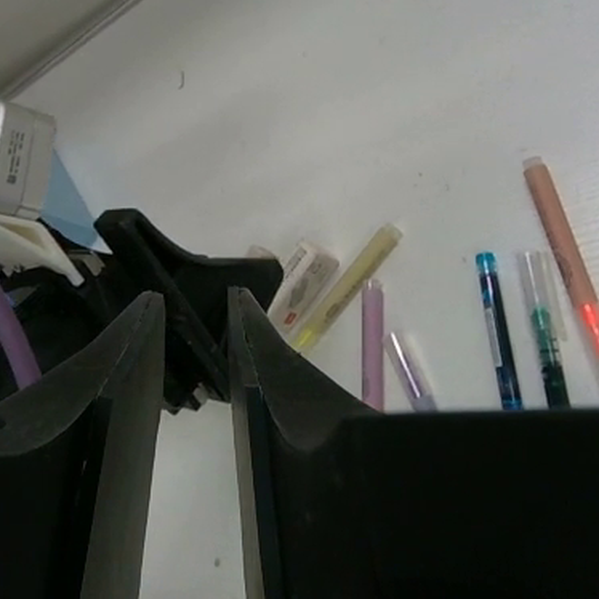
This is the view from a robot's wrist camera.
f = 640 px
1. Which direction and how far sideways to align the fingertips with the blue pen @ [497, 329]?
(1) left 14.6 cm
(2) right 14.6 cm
2
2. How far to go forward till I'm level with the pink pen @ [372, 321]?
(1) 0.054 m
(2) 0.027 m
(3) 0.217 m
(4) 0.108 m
4
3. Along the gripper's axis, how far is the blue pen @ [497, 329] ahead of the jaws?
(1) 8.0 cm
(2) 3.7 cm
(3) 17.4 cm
1
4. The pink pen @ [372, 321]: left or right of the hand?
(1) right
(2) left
1
